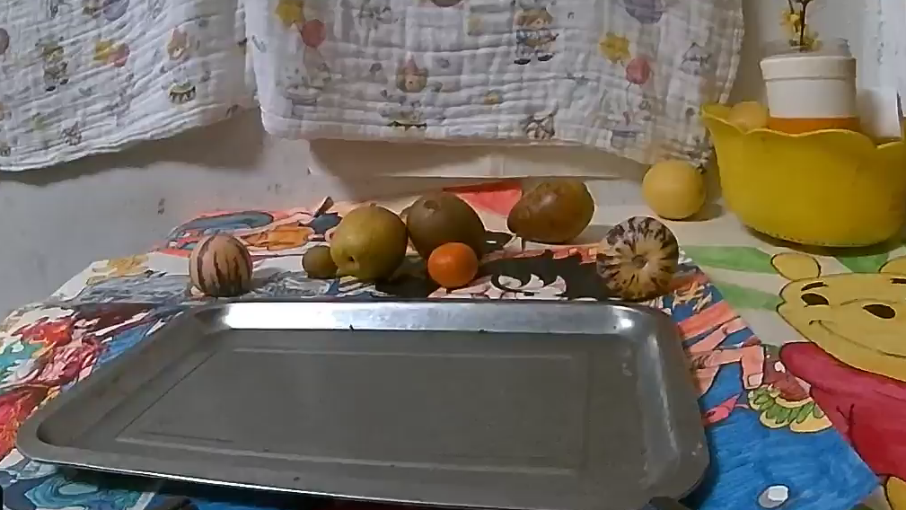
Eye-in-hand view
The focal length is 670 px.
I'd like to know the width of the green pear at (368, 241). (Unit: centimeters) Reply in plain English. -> The span of the green pear at (368, 241) from edge to edge is 5.5 centimeters.
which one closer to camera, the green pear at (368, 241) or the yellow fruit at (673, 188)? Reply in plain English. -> The nearer to the camera, of the green pear at (368, 241) and the yellow fruit at (673, 188), is the green pear.
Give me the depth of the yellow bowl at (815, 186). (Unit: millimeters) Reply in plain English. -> Measured from the camera, the yellow bowl at (815, 186) is 422 millimeters away.
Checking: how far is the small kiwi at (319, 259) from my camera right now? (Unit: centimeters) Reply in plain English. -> The small kiwi at (319, 259) appears at a camera distance of 50.7 centimeters.
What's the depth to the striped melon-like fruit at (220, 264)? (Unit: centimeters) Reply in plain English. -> Seen from the camera, the striped melon-like fruit at (220, 264) lies at a depth of 48.2 centimeters.
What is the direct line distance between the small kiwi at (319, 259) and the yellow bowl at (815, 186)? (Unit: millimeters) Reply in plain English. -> The real-world distance between the small kiwi at (319, 259) and the yellow bowl at (815, 186) is approximately 380 millimeters.
